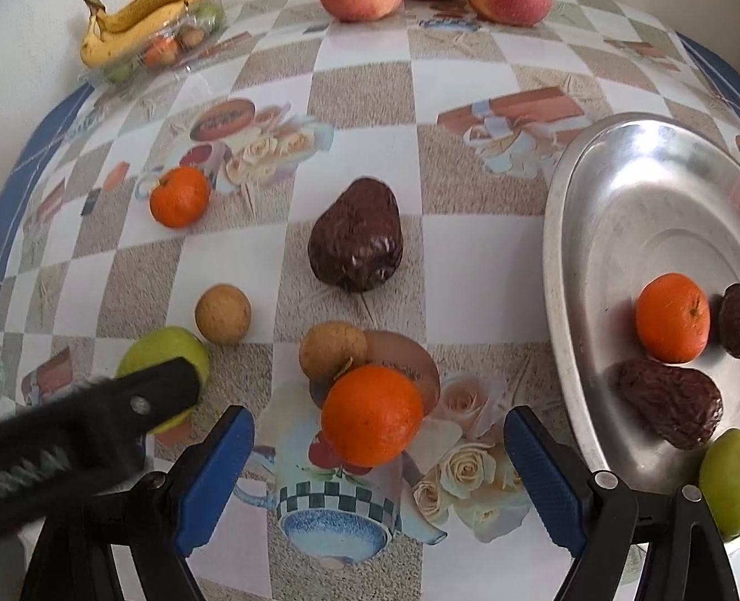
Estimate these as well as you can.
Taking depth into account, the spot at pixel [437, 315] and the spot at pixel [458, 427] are 4.7 cm apart.
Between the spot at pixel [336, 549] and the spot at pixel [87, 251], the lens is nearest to the spot at pixel [336, 549].
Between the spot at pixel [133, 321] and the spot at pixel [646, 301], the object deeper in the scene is the spot at pixel [133, 321].
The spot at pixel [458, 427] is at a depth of 12.5 cm.
